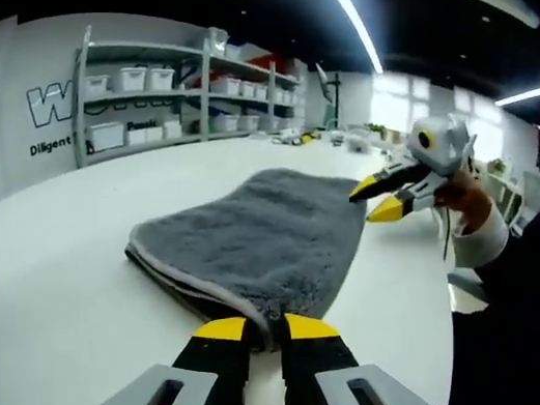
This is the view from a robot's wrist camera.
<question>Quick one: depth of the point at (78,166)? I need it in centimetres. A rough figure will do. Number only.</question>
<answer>171</answer>
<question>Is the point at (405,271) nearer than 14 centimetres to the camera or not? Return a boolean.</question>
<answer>false</answer>
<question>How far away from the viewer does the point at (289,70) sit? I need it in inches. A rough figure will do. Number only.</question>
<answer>179</answer>
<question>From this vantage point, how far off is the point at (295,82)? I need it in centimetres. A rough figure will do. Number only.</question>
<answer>424</answer>
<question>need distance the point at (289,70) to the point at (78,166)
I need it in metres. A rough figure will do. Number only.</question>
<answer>4.68</answer>
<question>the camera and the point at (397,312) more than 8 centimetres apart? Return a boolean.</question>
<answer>true</answer>
